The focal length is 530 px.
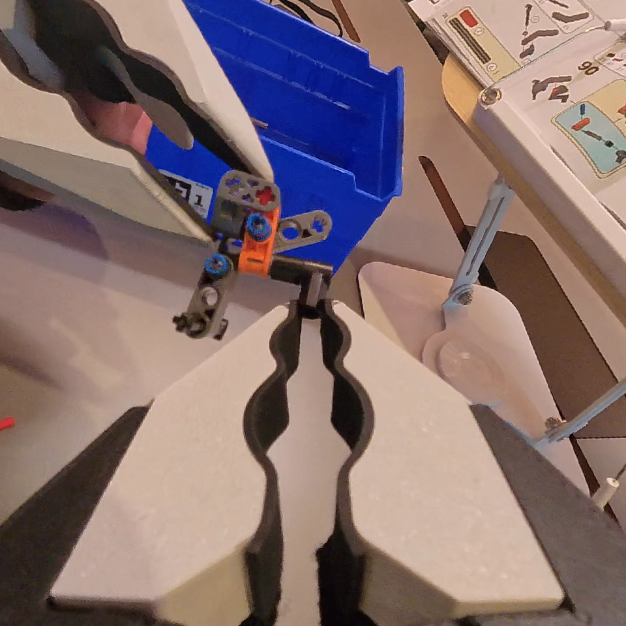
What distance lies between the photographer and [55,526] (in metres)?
0.069

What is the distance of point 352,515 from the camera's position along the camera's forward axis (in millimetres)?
72

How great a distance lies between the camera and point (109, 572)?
6.4 centimetres

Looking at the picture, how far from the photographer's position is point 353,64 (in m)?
0.510

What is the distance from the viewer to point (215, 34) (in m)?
0.504

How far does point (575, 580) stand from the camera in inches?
2.51

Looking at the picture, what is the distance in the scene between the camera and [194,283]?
385 millimetres

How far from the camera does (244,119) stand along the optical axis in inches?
5.77

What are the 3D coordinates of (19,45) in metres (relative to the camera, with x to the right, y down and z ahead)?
(-0.093, -0.083, 0.173)

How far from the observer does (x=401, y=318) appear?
1.435ft
